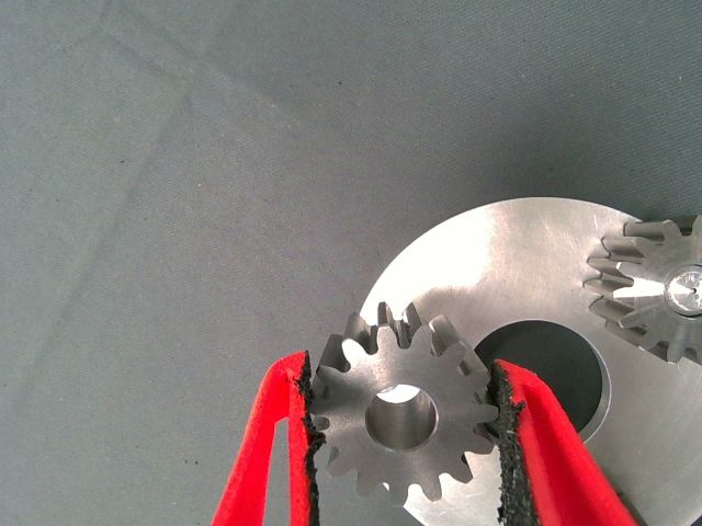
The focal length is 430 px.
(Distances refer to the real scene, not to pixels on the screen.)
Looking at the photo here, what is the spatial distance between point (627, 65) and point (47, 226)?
0.242 meters

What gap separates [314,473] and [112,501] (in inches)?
7.00

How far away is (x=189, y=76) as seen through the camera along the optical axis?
171mm

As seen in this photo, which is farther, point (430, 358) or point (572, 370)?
point (572, 370)

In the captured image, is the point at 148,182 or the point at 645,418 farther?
the point at 148,182

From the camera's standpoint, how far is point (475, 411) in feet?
0.283

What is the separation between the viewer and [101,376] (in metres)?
0.191

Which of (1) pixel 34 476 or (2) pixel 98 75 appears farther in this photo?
(1) pixel 34 476

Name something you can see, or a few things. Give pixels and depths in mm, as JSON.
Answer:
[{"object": "small silvery planetary gear", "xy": [400, 421], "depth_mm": 94}, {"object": "round silver disc", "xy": [494, 264], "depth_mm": 149}]

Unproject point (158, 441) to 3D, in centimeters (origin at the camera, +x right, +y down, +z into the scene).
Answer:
(-8.9, 7.7, 18.8)

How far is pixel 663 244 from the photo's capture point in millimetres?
115

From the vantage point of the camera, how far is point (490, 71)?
152 millimetres

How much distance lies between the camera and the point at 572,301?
14.5 cm

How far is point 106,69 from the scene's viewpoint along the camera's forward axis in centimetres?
17.8

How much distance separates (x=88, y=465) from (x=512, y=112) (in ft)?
0.780

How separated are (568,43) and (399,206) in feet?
0.267

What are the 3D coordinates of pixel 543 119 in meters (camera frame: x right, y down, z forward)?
(0.066, -0.052, 0.150)

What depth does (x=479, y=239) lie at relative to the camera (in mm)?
150
